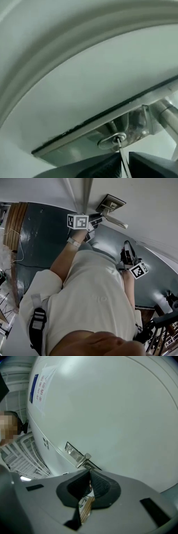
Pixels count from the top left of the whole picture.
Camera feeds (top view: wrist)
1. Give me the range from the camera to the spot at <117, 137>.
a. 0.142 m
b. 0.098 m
b
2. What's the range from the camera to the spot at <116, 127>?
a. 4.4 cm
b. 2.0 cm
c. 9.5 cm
c
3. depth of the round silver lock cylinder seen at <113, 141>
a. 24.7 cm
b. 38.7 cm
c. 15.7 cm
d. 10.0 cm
d
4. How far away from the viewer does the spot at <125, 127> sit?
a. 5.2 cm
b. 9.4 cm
b
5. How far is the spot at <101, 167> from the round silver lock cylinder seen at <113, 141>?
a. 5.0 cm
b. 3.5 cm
a
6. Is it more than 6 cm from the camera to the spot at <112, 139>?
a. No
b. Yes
b
